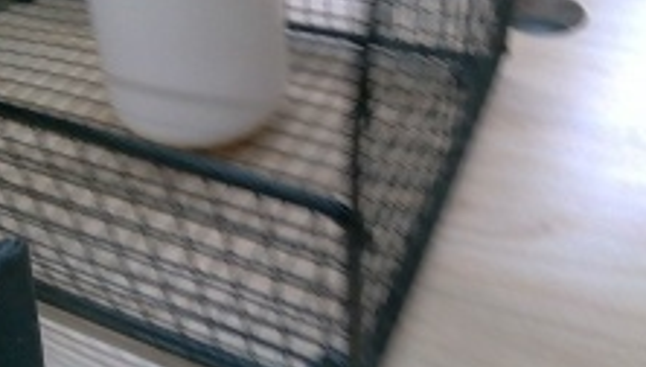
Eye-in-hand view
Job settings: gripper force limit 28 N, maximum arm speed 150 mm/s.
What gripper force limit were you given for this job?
The gripper force limit is 28 N.
Distance of the point near (181,7) from the lens (m)? Reply in plain English.
In camera coordinates, the point near (181,7) has a depth of 0.233 meters.
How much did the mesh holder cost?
I can't tell its price from a photo.
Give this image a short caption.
White container in black wire mesh
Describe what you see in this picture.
A blurry close-up shows a black wire mesh basket or tray with a white rounded container in it, on a light wood-look surface.
